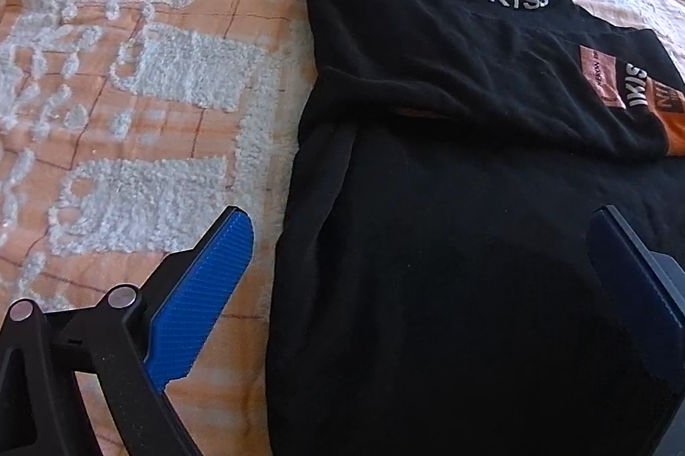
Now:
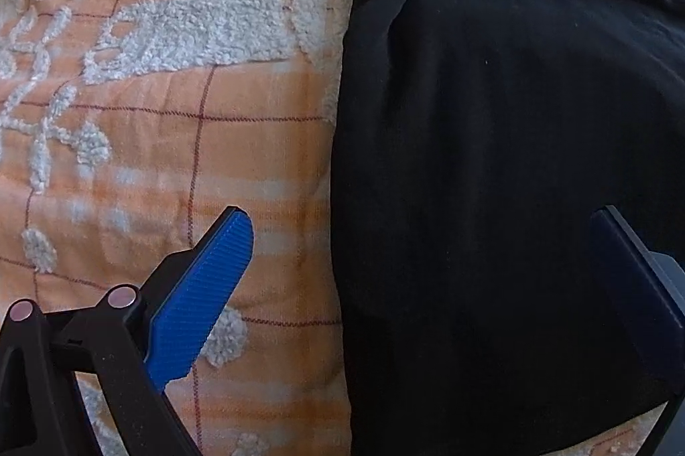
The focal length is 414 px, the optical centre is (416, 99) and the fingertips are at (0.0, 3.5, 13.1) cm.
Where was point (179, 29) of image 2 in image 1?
[132, 199]
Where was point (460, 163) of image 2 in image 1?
[377, 367]
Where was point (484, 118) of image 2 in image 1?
[401, 324]
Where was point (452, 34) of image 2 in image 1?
[377, 238]
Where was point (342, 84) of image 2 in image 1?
[275, 287]
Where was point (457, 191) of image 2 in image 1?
[372, 390]
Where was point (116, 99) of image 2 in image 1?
[81, 276]
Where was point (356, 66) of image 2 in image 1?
[286, 277]
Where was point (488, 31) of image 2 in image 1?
[414, 233]
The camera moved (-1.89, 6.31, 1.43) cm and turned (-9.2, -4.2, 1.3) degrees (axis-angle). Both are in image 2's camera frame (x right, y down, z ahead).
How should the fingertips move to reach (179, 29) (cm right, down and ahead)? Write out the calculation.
Same point in image 1: (132, 199)
Lens distortion: too large to triangulate
Depth by eye ≈ 18.4 cm
Right of the camera ≈ -12.1 cm
Down from the camera ≈ -3.6 cm
Offset = (right, down, depth) - fingertips = (-12.1, -3.6, 18.4) - (0.0, 3.5, 13.1) = (-12.1, -7.1, 5.3) cm
Would closing now pinch that exact spot? no
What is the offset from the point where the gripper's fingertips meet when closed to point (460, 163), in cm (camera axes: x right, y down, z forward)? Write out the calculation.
Same point in image 1: (377, 367)
Lens distortion: too large to triangulate
Depth by eye ≈ 14.6 cm
Right of the camera = (x - centre x) * depth / focal length = (460 - 416) * 14.6 / 414 = 1.6 cm
Down from the camera = (y - centre y) * depth / focal length = (163 - 99) * 14.6 / 414 = 2.3 cm
Offset = (right, down, depth) - fingertips = (1.6, 2.3, 14.6) - (0.0, 3.5, 13.1) = (1.6, -1.2, 1.5) cm
Would closing now pinch that exact spot? no
